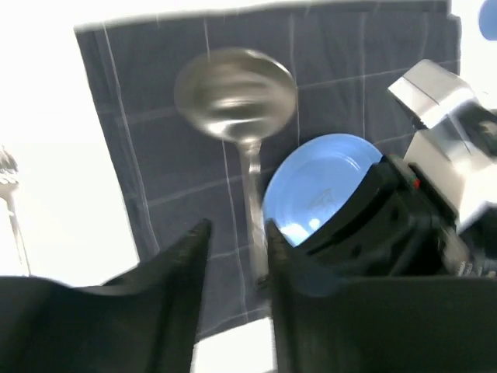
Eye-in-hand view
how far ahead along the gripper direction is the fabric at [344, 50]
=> 28.9 centimeters
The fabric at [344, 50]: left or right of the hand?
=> Right
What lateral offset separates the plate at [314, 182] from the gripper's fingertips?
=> 9.1 centimeters to the right
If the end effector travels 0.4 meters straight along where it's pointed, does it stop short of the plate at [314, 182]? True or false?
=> False
